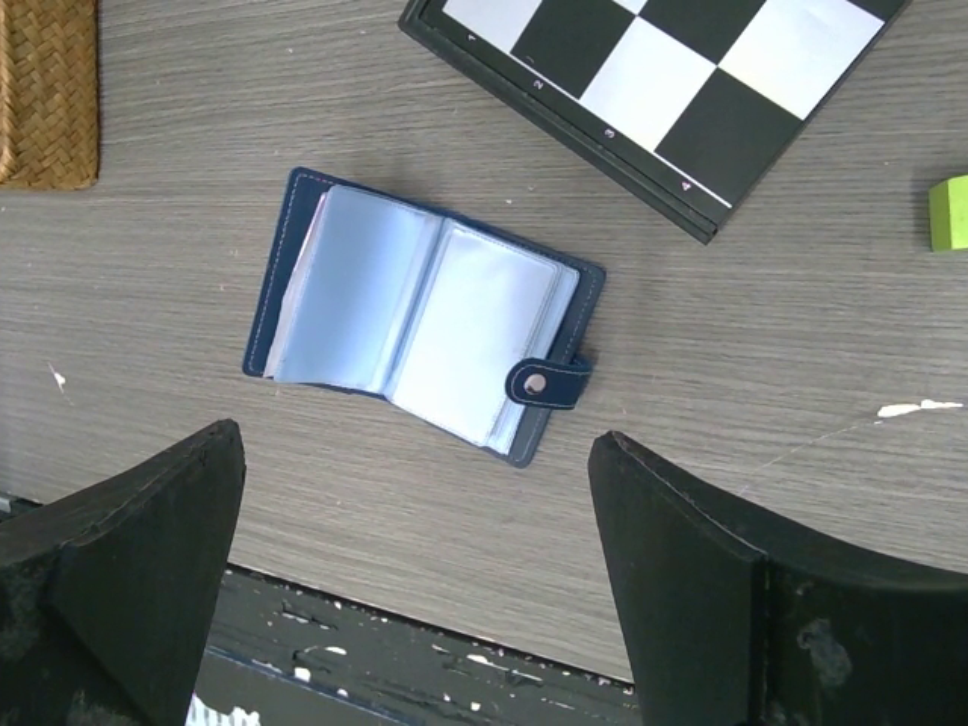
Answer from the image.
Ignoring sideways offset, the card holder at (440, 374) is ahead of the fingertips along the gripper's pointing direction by 121 millimeters.
